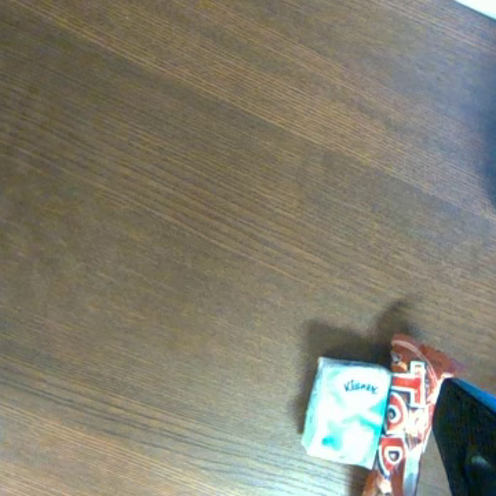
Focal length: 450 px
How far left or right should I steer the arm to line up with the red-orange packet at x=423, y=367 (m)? About 0.154 metres right.
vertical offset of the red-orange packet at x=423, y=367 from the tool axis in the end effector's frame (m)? It's 0.154 metres down in the gripper's frame.
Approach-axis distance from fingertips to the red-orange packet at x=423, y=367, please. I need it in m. 0.191 metres along the approach axis.
